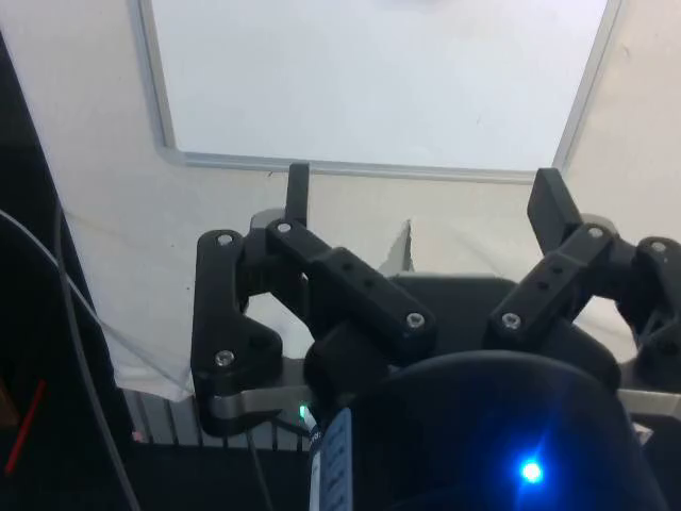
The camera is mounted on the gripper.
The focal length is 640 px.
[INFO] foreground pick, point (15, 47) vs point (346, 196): point (15, 47)
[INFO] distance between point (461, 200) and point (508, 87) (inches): 5.3
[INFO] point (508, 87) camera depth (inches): 22.5
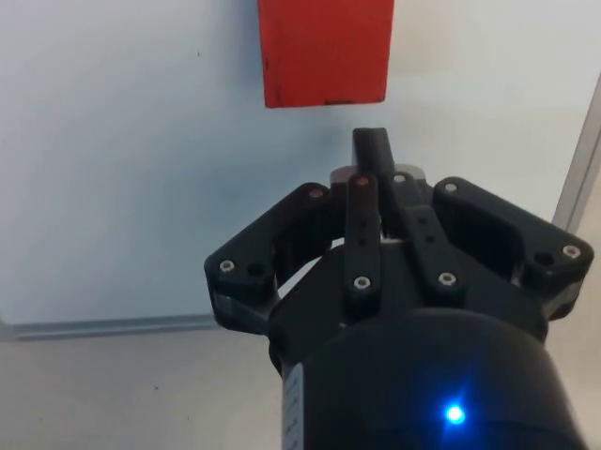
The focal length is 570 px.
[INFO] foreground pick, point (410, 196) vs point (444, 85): point (410, 196)
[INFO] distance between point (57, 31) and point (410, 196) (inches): 7.4
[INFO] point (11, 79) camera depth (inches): 10.9
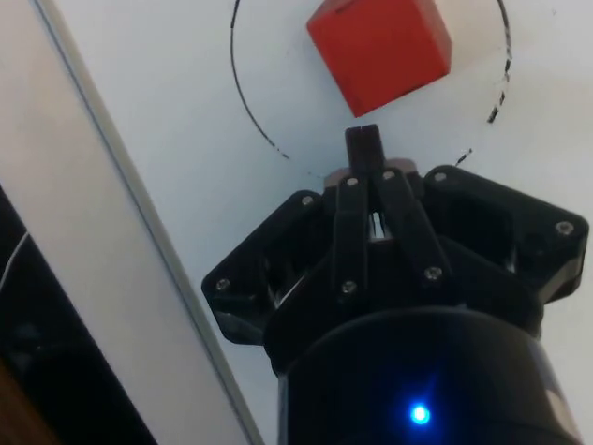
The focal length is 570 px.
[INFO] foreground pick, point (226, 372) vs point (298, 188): point (298, 188)
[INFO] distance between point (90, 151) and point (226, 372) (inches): 9.0
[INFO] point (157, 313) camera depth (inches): 19.2
